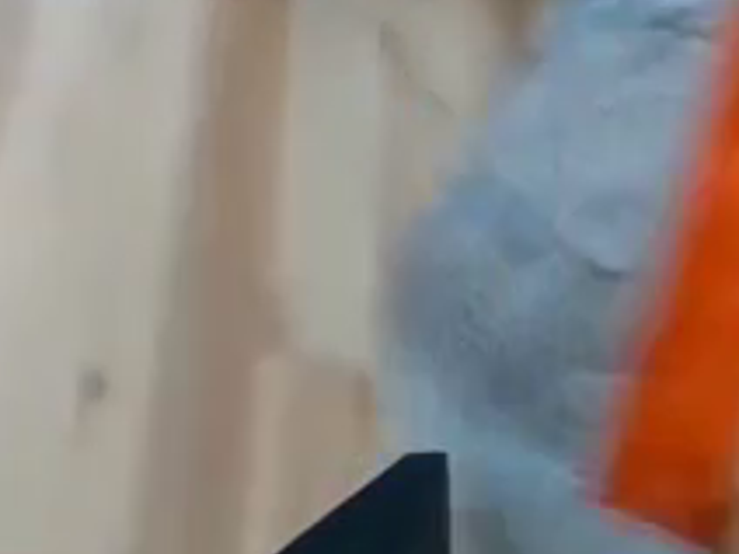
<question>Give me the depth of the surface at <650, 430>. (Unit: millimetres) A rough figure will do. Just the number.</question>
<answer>106</answer>
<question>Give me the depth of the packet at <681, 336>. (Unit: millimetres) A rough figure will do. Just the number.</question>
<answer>104</answer>
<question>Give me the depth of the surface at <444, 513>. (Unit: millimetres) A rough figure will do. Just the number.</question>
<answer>94</answer>
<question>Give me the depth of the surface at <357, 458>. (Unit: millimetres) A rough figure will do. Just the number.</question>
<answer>441</answer>
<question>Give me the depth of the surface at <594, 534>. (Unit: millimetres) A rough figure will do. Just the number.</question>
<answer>109</answer>
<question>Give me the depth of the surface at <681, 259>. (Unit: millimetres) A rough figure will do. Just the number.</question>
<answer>103</answer>
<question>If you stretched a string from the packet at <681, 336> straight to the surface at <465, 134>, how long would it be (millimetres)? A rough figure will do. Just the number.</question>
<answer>479</answer>
